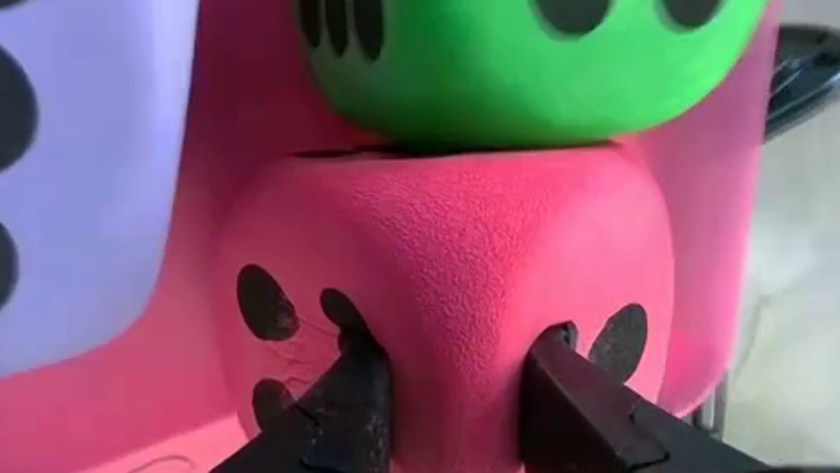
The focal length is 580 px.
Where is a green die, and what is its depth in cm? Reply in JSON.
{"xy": [498, 45], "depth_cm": 9.3}
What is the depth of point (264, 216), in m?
0.113
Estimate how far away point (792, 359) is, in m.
2.025
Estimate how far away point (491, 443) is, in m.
0.092
